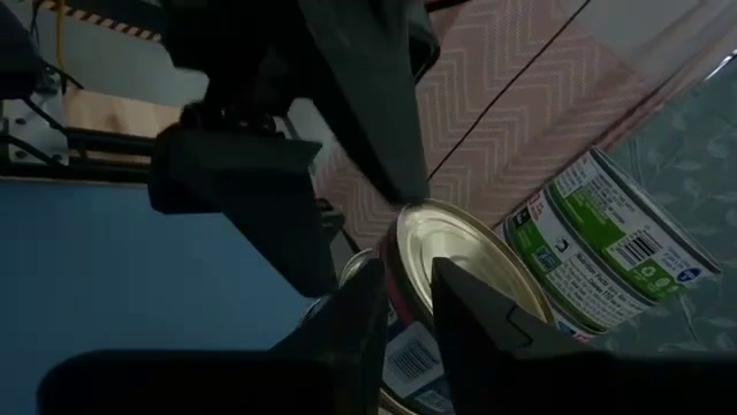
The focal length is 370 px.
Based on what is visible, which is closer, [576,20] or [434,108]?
[576,20]

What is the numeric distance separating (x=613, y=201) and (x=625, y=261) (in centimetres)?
2.9

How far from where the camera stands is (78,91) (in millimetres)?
536

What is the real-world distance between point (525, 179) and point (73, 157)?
1.491 m

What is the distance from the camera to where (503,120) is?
149.3 centimetres

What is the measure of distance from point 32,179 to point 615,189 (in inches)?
21.85

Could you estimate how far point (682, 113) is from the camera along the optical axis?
1257 millimetres

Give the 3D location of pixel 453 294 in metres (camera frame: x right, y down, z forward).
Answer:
(0.018, 0.019, 0.086)

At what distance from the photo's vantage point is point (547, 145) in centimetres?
147.3

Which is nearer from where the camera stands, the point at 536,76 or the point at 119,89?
the point at 536,76

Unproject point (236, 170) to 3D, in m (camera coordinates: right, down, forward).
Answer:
(-0.048, -0.014, 0.132)

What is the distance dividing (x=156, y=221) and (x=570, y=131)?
56.45 inches

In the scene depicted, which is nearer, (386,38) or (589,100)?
(386,38)

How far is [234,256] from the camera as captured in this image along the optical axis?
504 mm

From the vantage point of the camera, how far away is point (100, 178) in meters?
0.465

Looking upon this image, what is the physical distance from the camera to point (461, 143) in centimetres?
158.4

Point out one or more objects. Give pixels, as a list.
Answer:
- gold lid (455, 249)

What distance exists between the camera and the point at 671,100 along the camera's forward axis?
127.4 centimetres
